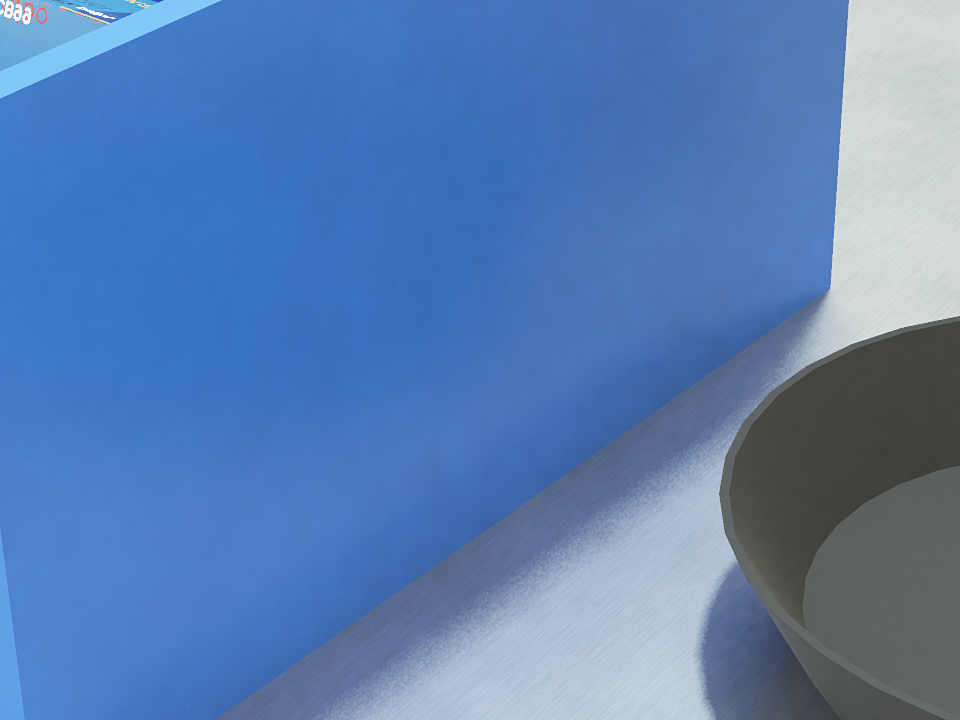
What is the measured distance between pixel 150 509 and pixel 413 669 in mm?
115

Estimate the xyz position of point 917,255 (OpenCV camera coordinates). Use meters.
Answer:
(0.169, -0.040, 1.009)

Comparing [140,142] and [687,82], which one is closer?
[140,142]

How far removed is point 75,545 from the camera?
69.4cm

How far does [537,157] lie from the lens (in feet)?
2.644

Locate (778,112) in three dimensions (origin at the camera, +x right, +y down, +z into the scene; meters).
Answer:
(0.104, -0.086, 0.914)

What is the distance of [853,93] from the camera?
44.72 inches

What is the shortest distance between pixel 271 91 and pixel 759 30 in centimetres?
24.4

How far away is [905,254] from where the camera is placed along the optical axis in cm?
100.9

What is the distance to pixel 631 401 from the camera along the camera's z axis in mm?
898

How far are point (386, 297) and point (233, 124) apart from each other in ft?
0.318

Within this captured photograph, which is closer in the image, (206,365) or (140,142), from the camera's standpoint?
(140,142)

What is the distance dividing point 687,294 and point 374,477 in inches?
6.44

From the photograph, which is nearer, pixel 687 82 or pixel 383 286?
pixel 383 286

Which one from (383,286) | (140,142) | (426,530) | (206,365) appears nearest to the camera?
(140,142)

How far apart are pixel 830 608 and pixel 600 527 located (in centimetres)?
8.6

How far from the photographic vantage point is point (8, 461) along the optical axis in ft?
2.177

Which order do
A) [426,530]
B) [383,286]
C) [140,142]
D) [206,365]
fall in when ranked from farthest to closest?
[426,530] > [383,286] > [206,365] > [140,142]

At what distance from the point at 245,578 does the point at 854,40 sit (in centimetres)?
53.1

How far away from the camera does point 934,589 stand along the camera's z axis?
813 mm

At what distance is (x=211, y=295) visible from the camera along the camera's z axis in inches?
27.77

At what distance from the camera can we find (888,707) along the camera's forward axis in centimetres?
71.1

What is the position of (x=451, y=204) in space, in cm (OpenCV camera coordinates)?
(-0.8, -4.6, 77.8)
